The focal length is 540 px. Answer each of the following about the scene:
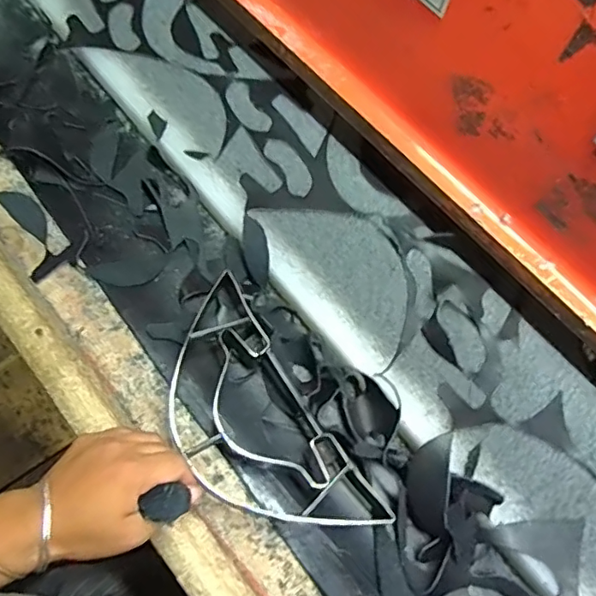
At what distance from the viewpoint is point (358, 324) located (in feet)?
1.734

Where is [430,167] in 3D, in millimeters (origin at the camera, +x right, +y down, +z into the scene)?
(128, -126, 523)

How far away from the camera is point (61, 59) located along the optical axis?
0.652 meters

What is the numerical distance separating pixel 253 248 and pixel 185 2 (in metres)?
0.351

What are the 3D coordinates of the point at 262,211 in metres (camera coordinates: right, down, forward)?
(-0.037, -0.091, 0.570)

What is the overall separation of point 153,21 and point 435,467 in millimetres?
600

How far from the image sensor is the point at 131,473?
390mm

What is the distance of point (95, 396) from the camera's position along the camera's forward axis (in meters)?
0.473

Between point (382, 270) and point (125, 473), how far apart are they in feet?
1.007

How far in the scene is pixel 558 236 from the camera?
47.5 centimetres

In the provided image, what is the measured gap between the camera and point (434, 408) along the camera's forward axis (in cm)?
50.1

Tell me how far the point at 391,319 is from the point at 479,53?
9.59 inches

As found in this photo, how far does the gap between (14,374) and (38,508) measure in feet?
3.459

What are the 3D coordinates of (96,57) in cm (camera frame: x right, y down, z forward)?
(-23.3, -27.8, 62.8)

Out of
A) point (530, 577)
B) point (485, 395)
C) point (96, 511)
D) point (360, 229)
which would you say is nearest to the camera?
point (96, 511)

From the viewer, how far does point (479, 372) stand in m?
0.518

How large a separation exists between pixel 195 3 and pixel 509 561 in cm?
69.2

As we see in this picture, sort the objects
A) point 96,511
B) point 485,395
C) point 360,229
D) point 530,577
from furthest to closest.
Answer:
point 360,229
point 485,395
point 530,577
point 96,511

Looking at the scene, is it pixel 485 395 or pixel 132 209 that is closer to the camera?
pixel 485 395

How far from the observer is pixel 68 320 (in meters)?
0.525

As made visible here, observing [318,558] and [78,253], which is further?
[78,253]

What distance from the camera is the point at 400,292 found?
543mm

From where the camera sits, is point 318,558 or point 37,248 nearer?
point 318,558
